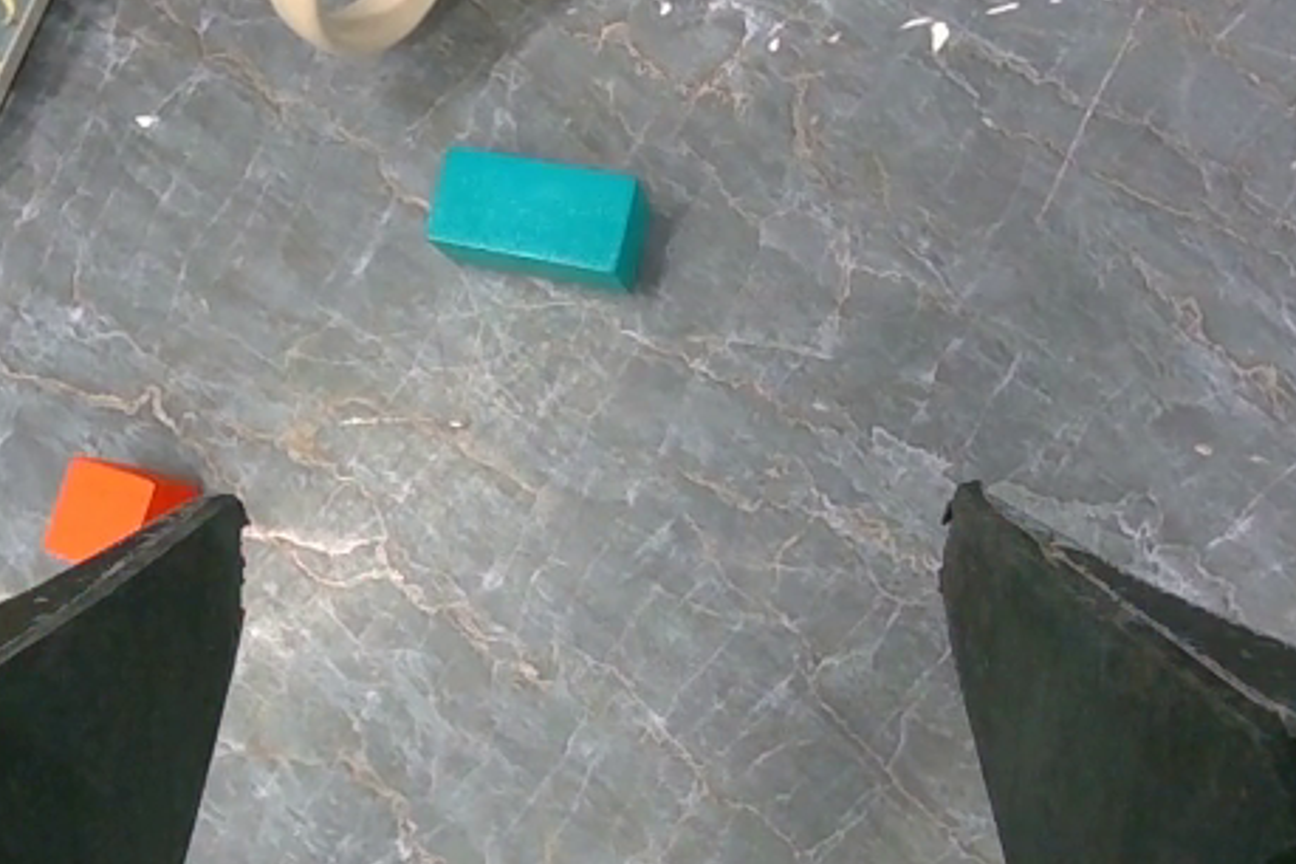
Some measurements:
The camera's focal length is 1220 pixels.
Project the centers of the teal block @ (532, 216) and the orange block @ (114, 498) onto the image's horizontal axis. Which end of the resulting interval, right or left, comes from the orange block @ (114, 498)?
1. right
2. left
2.
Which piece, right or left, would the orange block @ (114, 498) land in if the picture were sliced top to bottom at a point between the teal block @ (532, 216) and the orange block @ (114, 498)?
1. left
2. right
1.
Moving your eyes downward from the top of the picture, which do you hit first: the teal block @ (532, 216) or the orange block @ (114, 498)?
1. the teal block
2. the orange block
1.
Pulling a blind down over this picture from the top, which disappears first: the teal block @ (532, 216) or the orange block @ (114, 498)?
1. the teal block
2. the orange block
1.
